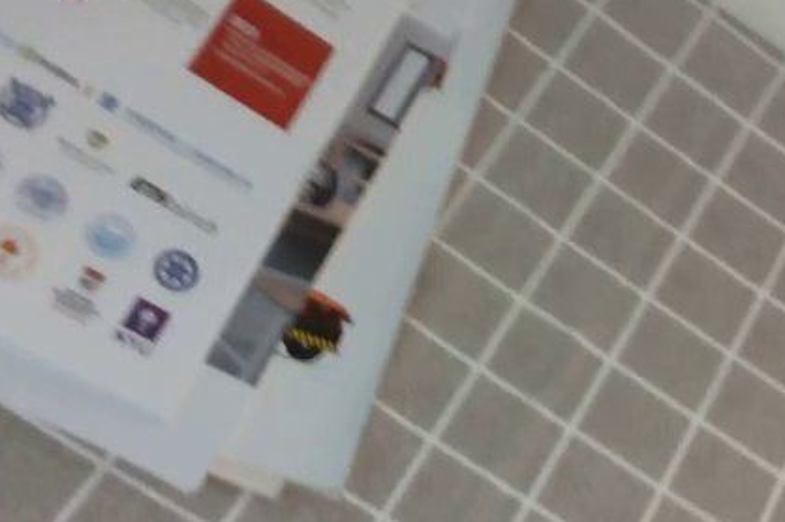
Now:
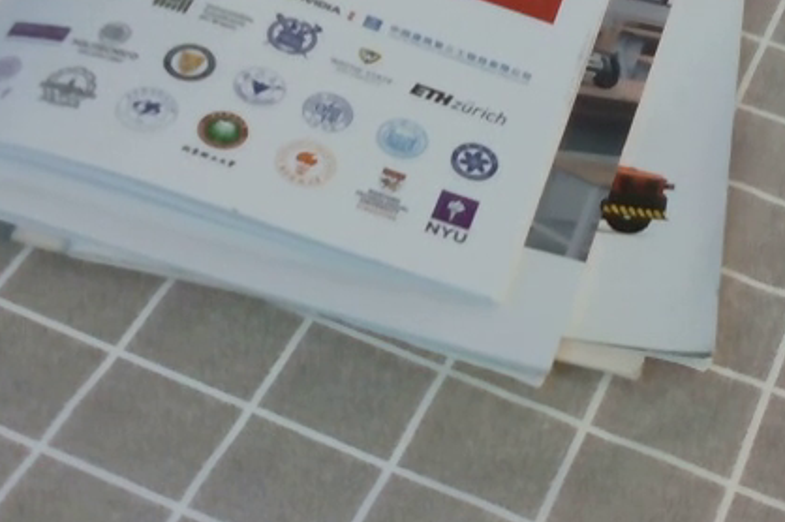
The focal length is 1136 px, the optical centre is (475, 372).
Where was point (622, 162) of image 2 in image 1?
[315, 286]
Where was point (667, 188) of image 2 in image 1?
[346, 321]
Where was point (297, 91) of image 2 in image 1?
[15, 169]
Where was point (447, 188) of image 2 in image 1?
[144, 296]
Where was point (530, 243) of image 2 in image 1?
[210, 359]
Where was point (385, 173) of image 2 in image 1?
[86, 272]
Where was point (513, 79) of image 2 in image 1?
[234, 186]
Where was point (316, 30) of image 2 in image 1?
[48, 103]
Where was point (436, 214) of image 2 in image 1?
[127, 323]
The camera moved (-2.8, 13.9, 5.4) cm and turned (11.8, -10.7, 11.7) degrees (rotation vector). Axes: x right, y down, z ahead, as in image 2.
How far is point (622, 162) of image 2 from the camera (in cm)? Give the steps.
In image 1: (315, 286)
Lens distortion: small
Without the rotation = (315, 286) rotated by (-11.8, 10.7, -11.7) degrees = (537, 532)
Shift in y = 532 − 162 = 370 px
Pixels from centre = 532 − 372 = 160 px
Depth = (focal length × move down − pixels from centre × move ahead) ÷ shift = (1136 × 13.9 − 160 × 5.4) ÷ 370 = (15790.4 − 864) ÷ 370 = 14926.4 ÷ 370 = 40.3 cm
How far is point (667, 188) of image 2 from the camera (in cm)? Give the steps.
In image 1: (346, 321)
Lens distortion: small
Without the rotation = (346, 321) rotated by (-11.8, 10.7, -11.7) degrees = (574, 561)
Shift in y = 561 − 188 = 373 px
Pixels from centre = 561 − 372 = 189 px
Depth = (focal length × move down − pixels from centre × move ahead) ÷ shift = (1136 × 13.9 − 189 × 5.4) ÷ 373 = (15790.4 − 1020.6) ÷ 373 = 14769.8 ÷ 373 = 39.6 cm
